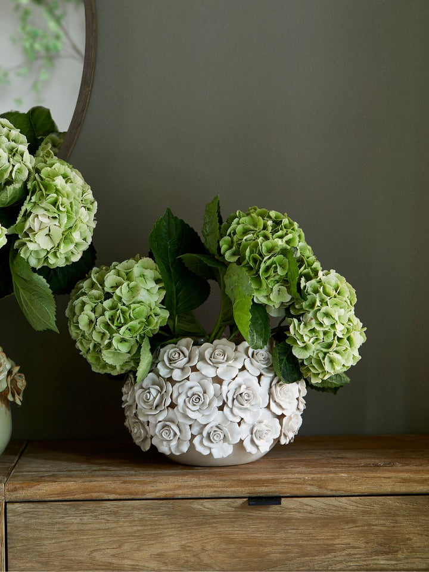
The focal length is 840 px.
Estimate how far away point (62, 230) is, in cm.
108.7
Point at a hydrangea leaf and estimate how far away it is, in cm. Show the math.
Position in the image: (174, 268)
Opposite edges: (167, 210), (188, 311)
Size in pixels = √((188 − 167)² + (311 − 210)²) = 103 px
True size ≈ 14.3 cm
Distance = focal length × true size ÷ size in pixels = 840 × 14.3 ÷ 103 = 116.6 cm
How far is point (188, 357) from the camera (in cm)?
113.1
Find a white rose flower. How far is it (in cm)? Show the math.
Position in the image: (196, 398)
Opposite edges: (187, 422), (204, 376)
Size in pixels = √((204 − 187)² + (422 − 376)²) = 49 px
True size ≈ 6.4 cm
Distance = focal length × true size ÷ size in pixels = 840 × 6.4 ÷ 49 = 109.7 cm
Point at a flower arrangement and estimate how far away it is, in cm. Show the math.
Position in the image: (243, 342)
Opposite edges: (76, 345), (357, 319)
Size in pixels = √((357 − 76)² + (345 − 319)²) = 282 px
True size ≈ 37.7 cm
Distance = focal length × true size ÷ size in pixels = 840 × 37.7 ÷ 282 = 112.3 cm
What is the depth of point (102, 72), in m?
1.34
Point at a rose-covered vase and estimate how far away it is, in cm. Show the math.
Position in the image: (212, 404)
Opposite edges: (123, 402), (303, 406)
Size in pixels = √((303 − 123)² + (406 − 402)²) = 180 px
True size ≈ 24.0 cm
Distance = focal length × true size ÷ size in pixels = 840 × 24.0 ÷ 180 = 112.0 cm
